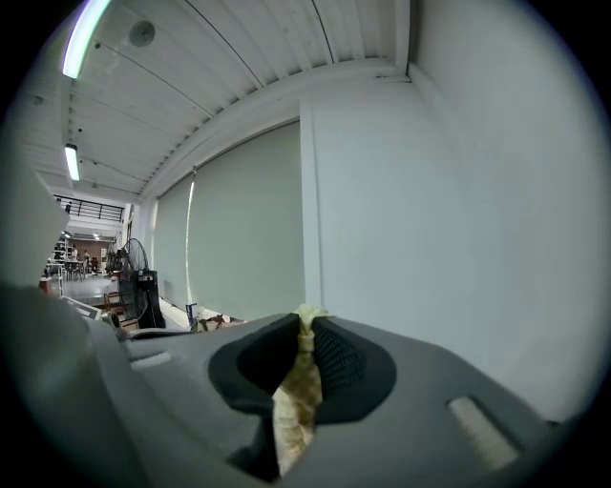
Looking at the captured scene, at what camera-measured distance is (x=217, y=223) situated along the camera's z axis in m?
1.366

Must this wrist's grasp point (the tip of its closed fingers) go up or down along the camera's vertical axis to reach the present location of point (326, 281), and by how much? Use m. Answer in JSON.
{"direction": "down", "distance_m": 0.155}

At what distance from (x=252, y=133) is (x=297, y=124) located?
50.2 centimetres

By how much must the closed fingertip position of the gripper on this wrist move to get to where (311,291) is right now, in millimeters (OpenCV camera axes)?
(31, 214, 699)

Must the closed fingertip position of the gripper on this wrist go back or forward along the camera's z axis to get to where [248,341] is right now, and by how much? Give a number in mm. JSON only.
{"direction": "back", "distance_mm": 43}

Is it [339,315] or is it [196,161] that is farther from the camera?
[196,161]

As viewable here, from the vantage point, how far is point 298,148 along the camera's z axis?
1073 millimetres

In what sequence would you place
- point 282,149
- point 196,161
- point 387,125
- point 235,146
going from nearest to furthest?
point 387,125 → point 282,149 → point 235,146 → point 196,161

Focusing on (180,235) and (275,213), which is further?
(180,235)

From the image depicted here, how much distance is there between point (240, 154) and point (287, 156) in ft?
2.071

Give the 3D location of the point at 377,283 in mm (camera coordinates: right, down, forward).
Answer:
(367, 203, 698)

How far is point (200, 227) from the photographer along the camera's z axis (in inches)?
58.66

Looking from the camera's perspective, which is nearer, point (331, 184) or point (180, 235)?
point (331, 184)

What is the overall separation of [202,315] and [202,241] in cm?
86.6

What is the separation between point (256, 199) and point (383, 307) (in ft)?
4.036

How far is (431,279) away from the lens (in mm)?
593

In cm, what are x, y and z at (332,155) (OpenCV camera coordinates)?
(16.0, -56.8, 82.3)

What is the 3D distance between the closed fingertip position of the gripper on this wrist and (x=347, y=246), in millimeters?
699

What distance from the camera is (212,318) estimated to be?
1.219 meters

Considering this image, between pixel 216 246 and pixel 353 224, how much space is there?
4.433 feet

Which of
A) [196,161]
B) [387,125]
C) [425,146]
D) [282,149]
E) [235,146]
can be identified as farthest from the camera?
[196,161]

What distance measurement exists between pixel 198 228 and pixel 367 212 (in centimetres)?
182.8

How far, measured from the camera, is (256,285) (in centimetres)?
115.4

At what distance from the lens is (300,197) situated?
1.040 meters

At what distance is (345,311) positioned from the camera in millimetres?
749

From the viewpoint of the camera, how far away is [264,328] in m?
0.081

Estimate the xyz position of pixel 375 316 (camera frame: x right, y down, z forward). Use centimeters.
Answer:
(36.7, 38.9, 68.7)
